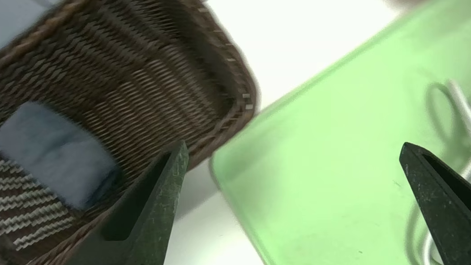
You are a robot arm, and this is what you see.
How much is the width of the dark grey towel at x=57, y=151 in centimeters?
Around 6.9 centimetres
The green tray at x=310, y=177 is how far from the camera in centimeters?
Around 31.5 centimetres
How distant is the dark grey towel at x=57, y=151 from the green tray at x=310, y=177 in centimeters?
Around 26.7 centimetres
